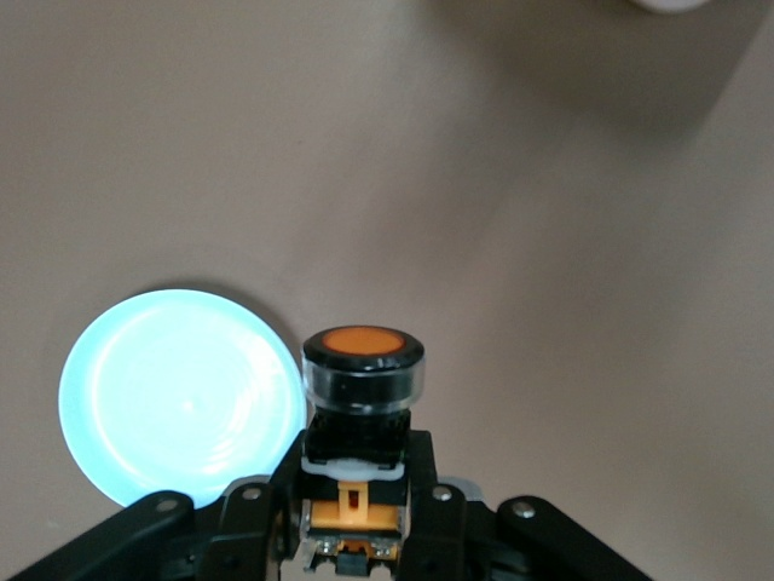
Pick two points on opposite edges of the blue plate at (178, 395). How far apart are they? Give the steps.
True size: about 18.2 cm
Edges: (69, 449), (283, 344)
Apparent size = sqrt((283 - 69)^2 + (449 - 344)^2) = 238 px
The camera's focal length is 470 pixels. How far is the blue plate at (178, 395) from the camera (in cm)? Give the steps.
Depth = focal length * true size / apparent size = 470 * 18.2 / 238 = 35.9 cm
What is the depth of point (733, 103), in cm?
36.3
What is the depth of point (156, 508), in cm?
10.8
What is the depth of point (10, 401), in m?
0.367
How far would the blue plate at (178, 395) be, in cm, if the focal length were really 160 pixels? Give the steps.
Depth = focal length * true size / apparent size = 160 * 18.2 / 238 = 12.2 cm
